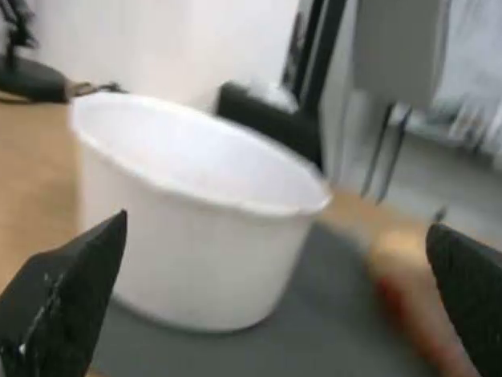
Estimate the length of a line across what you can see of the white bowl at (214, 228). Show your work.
Physical span ≈ 17.5 cm
Edge pixels: (79, 179), (296, 258)
Span in the image = √((296 − 79)² + (258 − 179)²) = 231 px
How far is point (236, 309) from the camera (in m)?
0.30
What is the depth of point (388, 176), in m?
3.05
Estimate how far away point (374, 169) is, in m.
3.00
